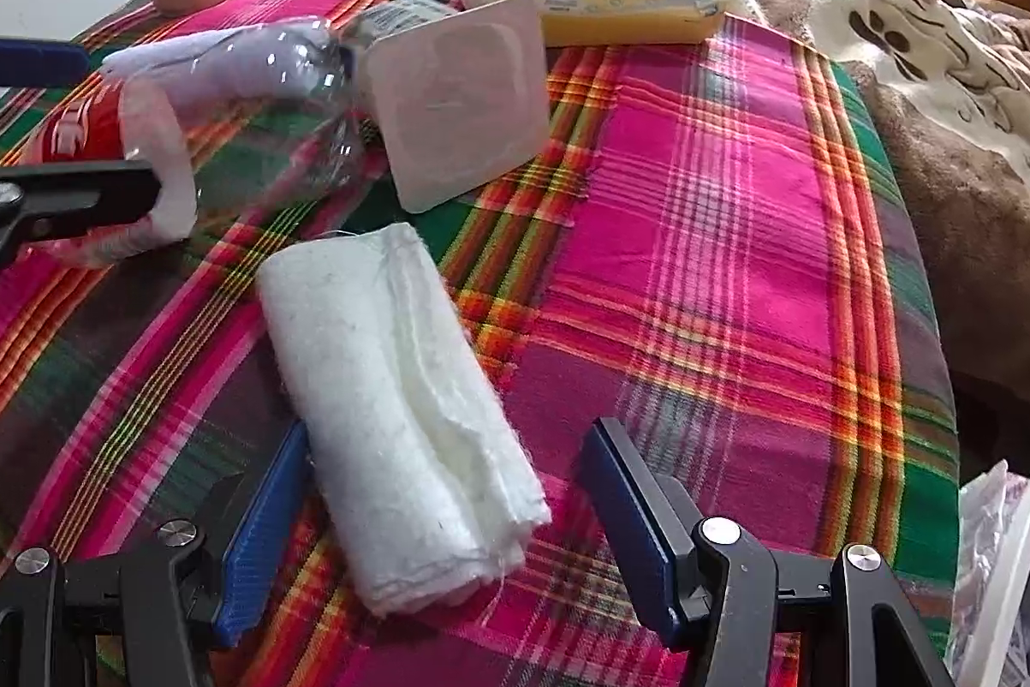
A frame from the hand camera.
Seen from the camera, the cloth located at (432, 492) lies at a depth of 9.5 cm.
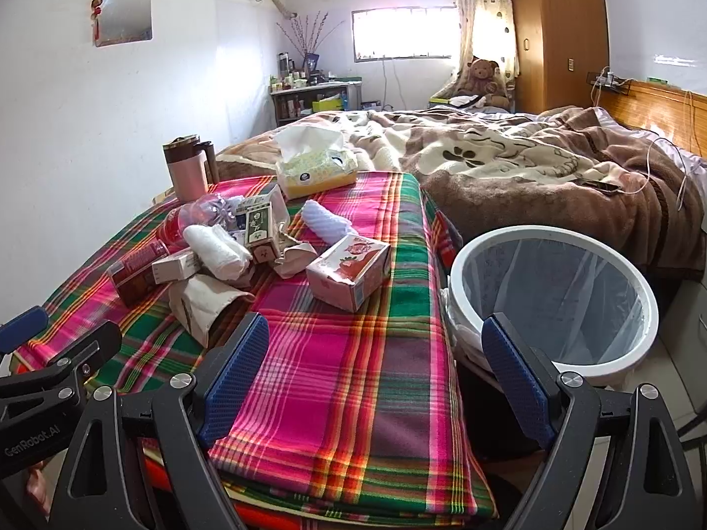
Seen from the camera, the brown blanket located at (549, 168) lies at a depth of 78.2 cm.
